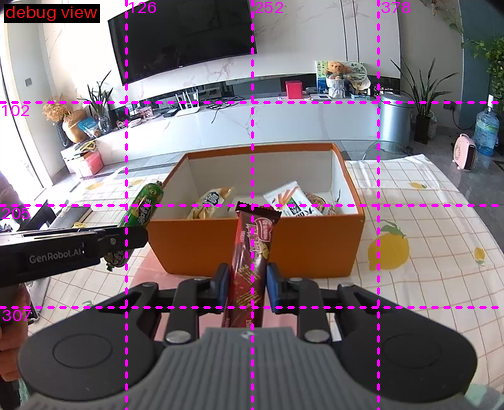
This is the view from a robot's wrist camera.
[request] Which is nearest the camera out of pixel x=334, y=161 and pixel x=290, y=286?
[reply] Of pixel x=334, y=161 and pixel x=290, y=286, nearest the camera position is pixel x=290, y=286.
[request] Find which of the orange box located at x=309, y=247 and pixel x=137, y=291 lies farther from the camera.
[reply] Between pixel x=137, y=291 and the orange box located at x=309, y=247, the one that lies farther from the camera is the orange box located at x=309, y=247.
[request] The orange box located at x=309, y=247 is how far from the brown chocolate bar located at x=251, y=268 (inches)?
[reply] From the brown chocolate bar located at x=251, y=268 to the orange box located at x=309, y=247 it is 6.4 inches.
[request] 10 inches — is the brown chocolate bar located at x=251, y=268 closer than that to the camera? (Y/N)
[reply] Y
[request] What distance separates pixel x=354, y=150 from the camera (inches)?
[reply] The depth of pixel x=354, y=150 is 58.1 inches.
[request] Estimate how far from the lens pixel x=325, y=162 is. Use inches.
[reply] From the lens, pixel x=325, y=162 is about 16.7 inches away.
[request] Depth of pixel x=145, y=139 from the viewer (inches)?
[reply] In this image, the depth of pixel x=145, y=139 is roughly 70.7 inches.
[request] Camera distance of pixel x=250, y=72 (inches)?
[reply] Looking through the camera, pixel x=250, y=72 is about 63.6 inches away.
